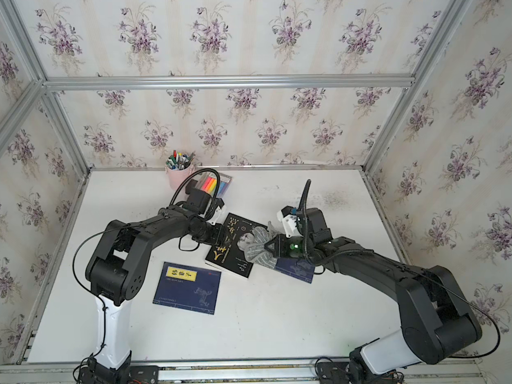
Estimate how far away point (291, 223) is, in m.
0.85
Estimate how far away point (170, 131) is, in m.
1.16
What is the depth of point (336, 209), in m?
1.11
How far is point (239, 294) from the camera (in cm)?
89.9
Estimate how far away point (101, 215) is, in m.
1.08
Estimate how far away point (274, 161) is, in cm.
128.2
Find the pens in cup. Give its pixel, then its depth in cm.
(177, 161), 112.3 cm
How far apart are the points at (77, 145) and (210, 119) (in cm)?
53.2
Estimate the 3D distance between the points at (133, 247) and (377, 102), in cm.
98.3
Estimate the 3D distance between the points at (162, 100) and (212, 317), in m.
0.74
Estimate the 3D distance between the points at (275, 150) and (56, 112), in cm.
82.9
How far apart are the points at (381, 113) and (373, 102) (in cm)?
5.2
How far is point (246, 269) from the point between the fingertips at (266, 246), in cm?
9.8
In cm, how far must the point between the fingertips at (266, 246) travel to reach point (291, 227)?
11.1
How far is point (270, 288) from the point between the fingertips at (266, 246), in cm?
13.0
